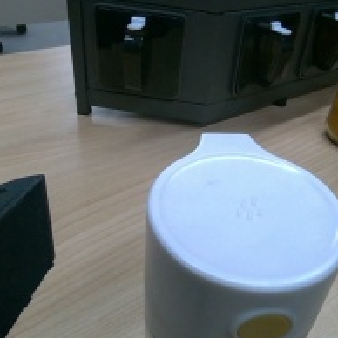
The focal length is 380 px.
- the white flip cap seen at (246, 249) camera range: 10.6 cm
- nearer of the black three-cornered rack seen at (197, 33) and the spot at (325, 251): The spot at (325, 251)
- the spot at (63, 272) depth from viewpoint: 26.1 cm
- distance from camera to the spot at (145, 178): 34.5 cm
